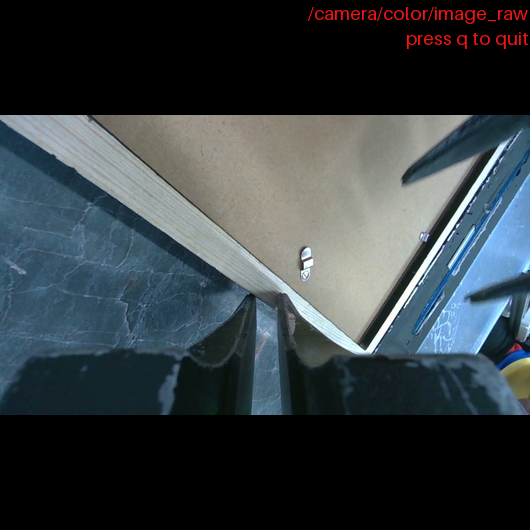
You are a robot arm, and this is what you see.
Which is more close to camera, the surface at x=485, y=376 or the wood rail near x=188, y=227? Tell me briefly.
The surface at x=485, y=376.
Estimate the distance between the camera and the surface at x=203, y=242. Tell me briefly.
Around 0.110 metres.
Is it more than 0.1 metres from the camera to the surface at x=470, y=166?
yes
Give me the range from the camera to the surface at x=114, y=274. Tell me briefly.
Approximately 0.113 metres.
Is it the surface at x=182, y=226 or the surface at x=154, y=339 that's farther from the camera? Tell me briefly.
I'd go with the surface at x=154, y=339.
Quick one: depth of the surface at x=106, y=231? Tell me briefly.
Its depth is about 0.106 metres.
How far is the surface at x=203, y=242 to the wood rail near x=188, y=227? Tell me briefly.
0.009 metres
